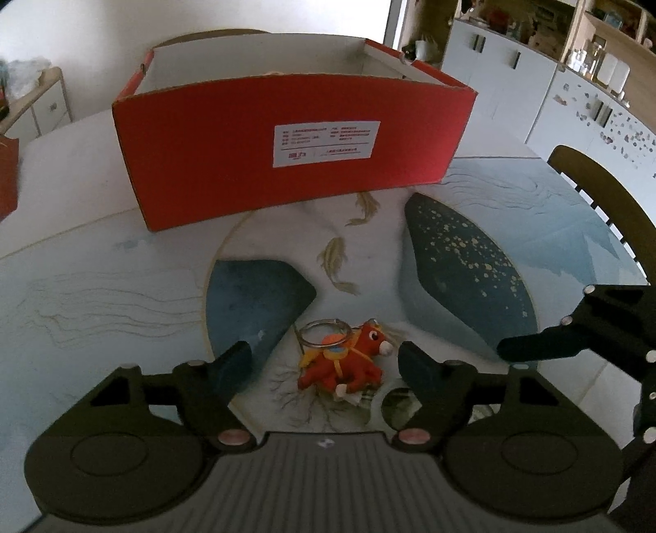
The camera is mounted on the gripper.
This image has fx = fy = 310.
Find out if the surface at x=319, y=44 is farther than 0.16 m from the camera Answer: Yes
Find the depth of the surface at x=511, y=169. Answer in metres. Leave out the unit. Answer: 0.357
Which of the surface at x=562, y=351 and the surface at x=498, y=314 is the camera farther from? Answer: surface at x=498, y=314
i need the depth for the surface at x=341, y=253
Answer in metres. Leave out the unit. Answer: 0.217
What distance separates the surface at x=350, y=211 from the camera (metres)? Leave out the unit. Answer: 0.247
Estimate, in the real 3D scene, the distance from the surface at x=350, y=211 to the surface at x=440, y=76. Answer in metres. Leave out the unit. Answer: 0.168
